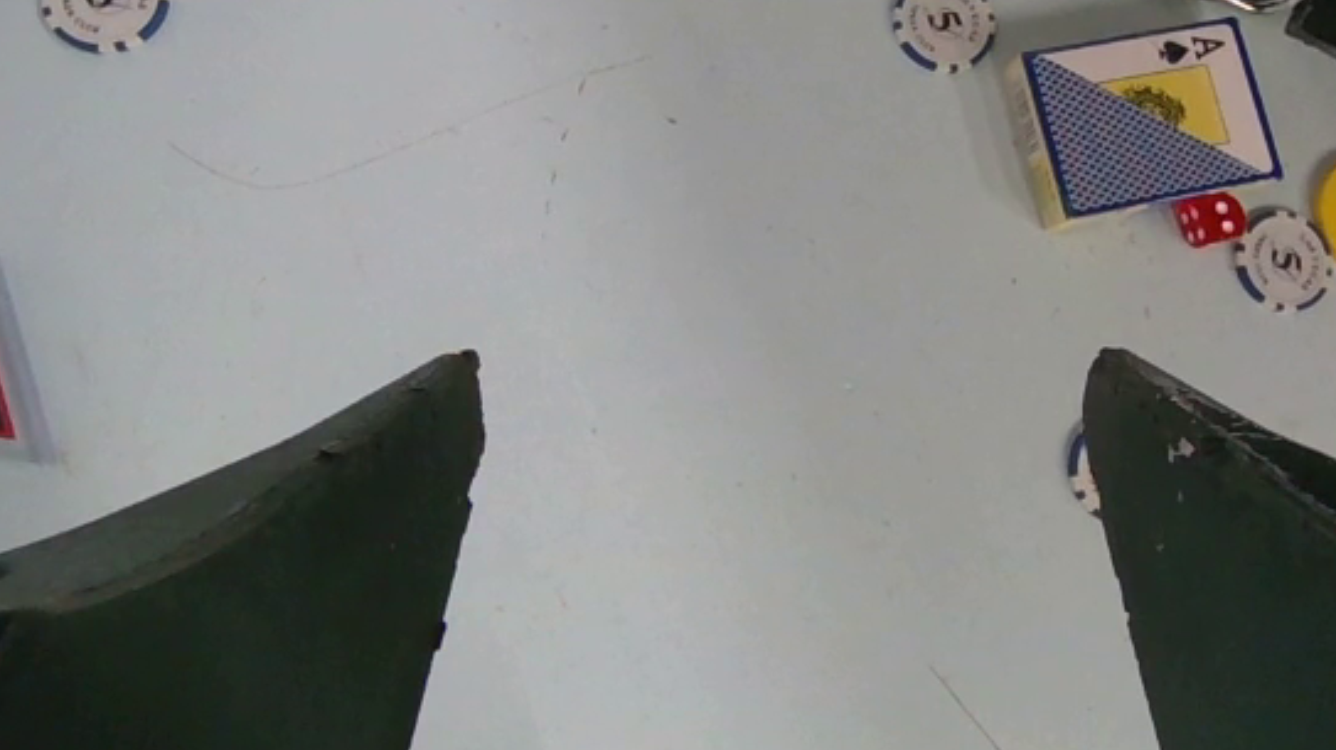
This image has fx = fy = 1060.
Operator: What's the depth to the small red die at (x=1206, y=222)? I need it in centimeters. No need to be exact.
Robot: 39 cm.
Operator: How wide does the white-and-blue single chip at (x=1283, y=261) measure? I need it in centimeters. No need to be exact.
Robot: 4 cm.
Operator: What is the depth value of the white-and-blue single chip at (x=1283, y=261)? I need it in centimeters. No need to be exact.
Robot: 41 cm.
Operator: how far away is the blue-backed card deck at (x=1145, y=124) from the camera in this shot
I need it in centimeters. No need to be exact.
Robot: 39 cm.
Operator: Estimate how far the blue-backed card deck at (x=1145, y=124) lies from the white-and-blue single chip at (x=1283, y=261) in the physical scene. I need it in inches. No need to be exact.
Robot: 3 in.
